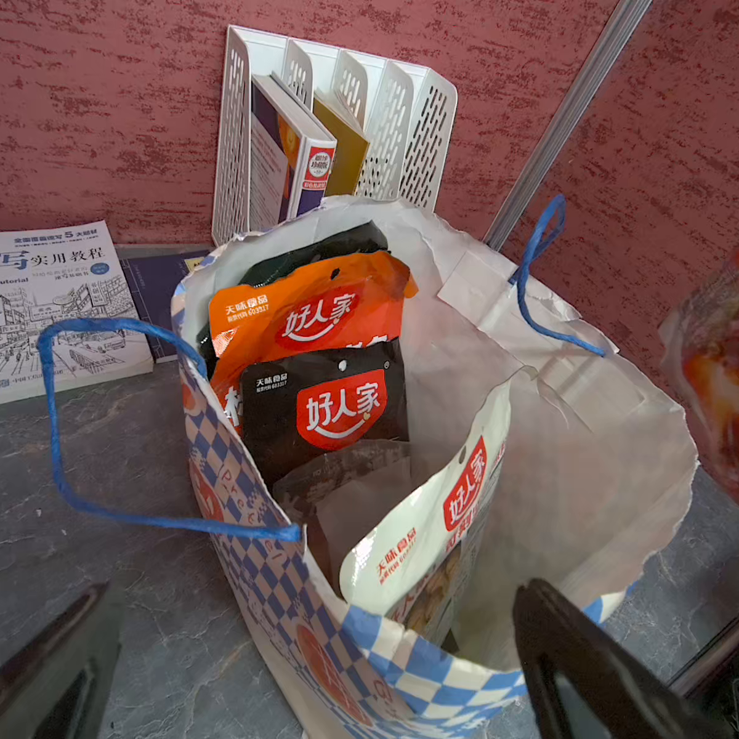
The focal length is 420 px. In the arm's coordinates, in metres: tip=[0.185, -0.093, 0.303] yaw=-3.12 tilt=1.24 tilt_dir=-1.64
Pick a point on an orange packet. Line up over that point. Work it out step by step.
Orange packet: pixel (307, 306)
Spot straight below the gripper: (214, 730)
Error right in the picture ~ 0.012 m
Error up in the picture ~ 0.198 m
Picture right, in the arm's axes = (cos(yaw), sin(yaw)) = (cos(-3.12), sin(-3.12)) = (-1.000, -0.022)
Picture up, in the arm's axes = (-sin(yaw), cos(yaw)) = (0.022, -1.000)
Move = error right * picture right + error up * picture up = 0.012 * (-1.000, -0.022) + 0.198 * (0.022, -1.000) = (-0.008, -0.198) m
Target = tip + move = (0.185, -0.093) + (-0.008, -0.198) = (0.177, -0.291) m
Length of the move = sqrt((-0.008)**2 + (-0.198)**2) = 0.198 m
Lined up before moving (within 0.02 m)? 0.198 >= 0.02, so no
